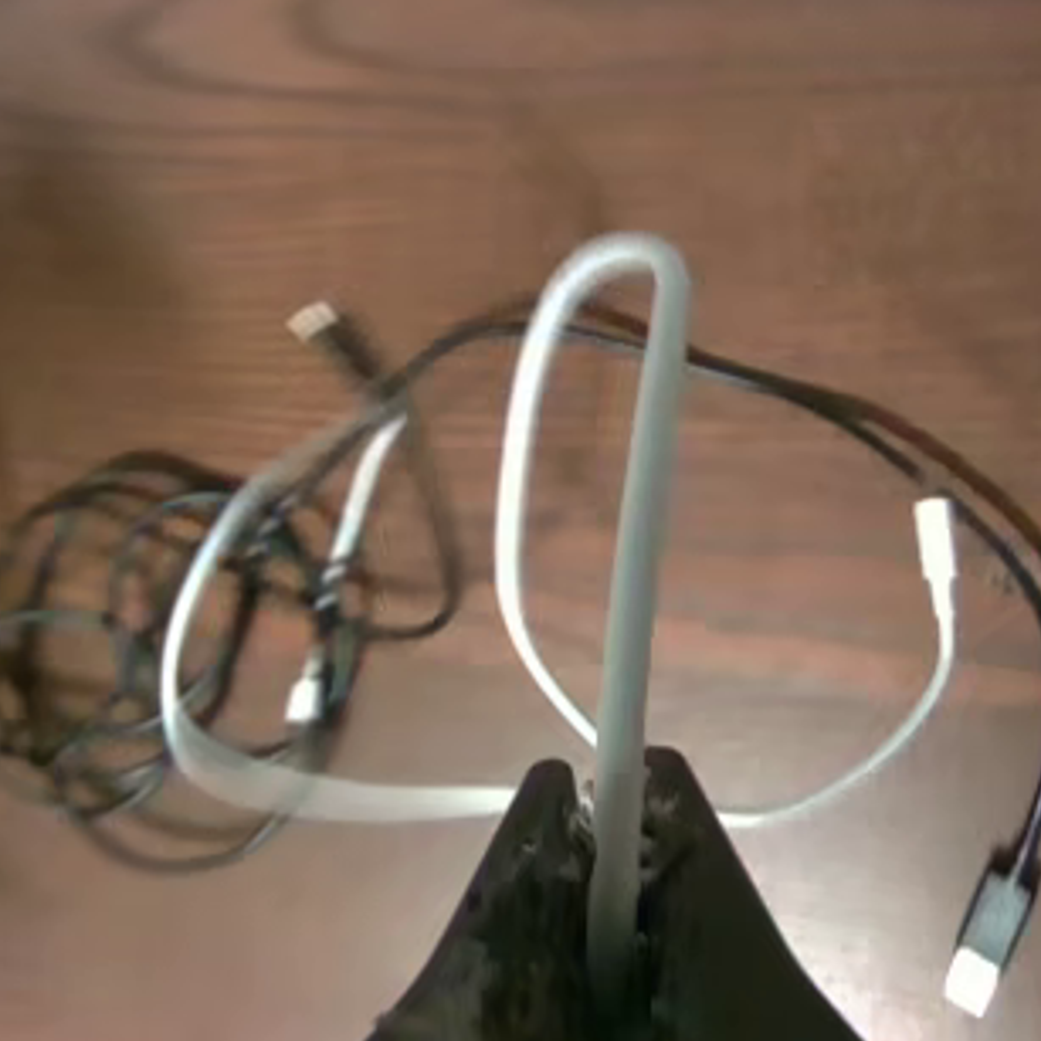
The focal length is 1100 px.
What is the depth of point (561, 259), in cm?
38.2
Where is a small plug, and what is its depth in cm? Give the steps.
Location: (998, 907)
Endpoints: (961, 1007), (1016, 869)
Size in pixels = √((1016 - 961)² + (1007 - 869)²) = 149 px
True size ≈ 4.6 cm
Depth = focal length · true size / size in pixels = 1100 · 4.6 / 149 = 34.0 cm
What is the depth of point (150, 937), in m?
0.431
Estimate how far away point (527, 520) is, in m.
0.383
